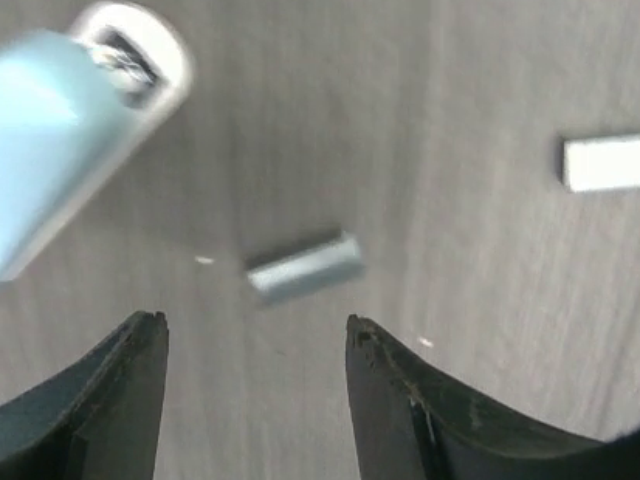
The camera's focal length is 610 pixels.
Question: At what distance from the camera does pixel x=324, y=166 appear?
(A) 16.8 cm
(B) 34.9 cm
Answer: A

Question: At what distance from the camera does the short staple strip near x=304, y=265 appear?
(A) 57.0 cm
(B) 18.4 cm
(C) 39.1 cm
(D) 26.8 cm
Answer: B

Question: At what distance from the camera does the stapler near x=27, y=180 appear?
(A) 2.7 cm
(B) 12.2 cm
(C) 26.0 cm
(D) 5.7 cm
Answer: B

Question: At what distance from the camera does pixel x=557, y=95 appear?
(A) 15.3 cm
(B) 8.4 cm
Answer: A

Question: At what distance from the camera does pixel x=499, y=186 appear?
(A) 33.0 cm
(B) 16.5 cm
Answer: B

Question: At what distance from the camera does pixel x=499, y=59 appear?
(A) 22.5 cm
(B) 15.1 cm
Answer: B

